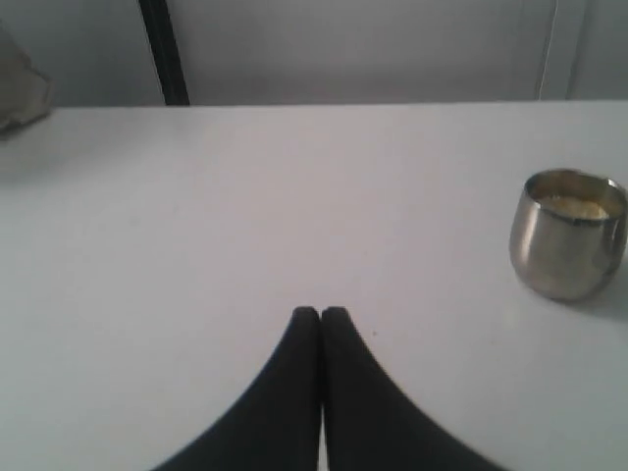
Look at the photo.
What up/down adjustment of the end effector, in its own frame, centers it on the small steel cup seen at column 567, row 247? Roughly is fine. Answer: 0.06m down
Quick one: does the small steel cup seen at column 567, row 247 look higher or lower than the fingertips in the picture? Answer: higher
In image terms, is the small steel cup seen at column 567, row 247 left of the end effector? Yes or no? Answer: no
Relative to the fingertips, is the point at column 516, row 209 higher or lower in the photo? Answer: higher
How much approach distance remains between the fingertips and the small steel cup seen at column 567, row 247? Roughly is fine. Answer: roughly 0.19m
